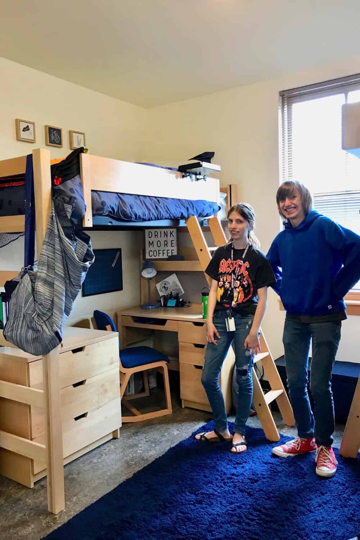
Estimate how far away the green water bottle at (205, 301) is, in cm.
312.0
